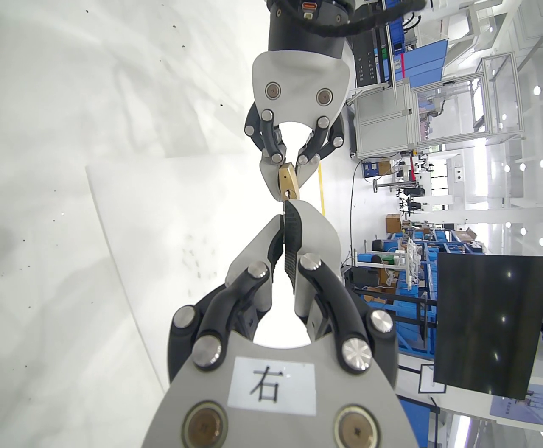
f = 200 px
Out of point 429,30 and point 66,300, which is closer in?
Point 66,300.

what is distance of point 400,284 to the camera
Approx. 2.63 metres.

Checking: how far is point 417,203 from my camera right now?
Approx. 5.90 metres.

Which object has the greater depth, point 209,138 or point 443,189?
Point 443,189.

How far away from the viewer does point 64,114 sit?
Approx. 0.16 metres.

